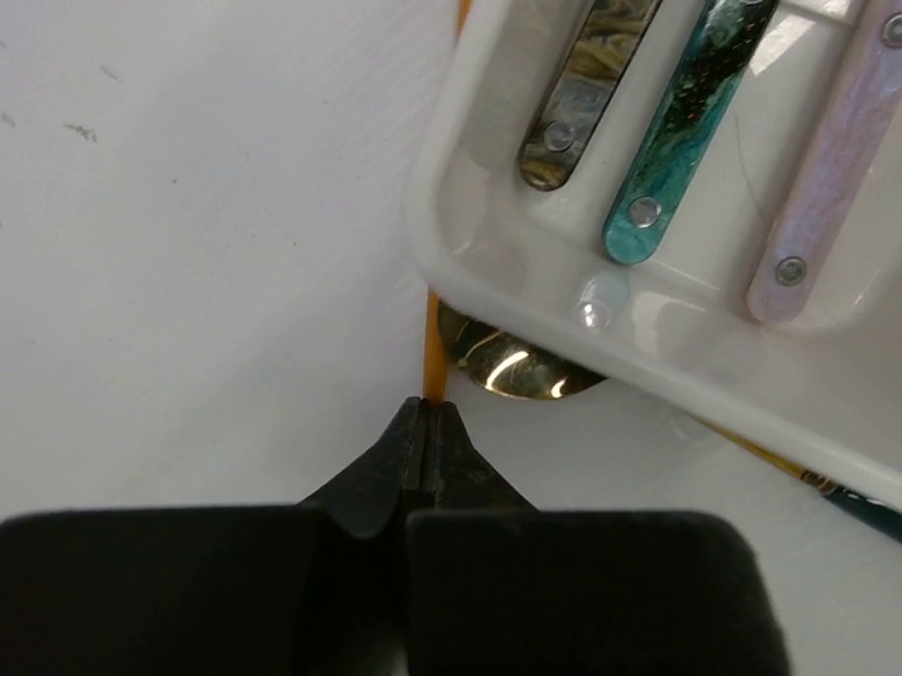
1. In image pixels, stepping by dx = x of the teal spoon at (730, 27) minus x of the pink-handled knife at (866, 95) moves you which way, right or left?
Left.
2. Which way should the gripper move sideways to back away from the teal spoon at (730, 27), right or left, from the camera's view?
Left.
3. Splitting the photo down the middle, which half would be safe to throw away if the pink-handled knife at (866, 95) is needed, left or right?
Left.
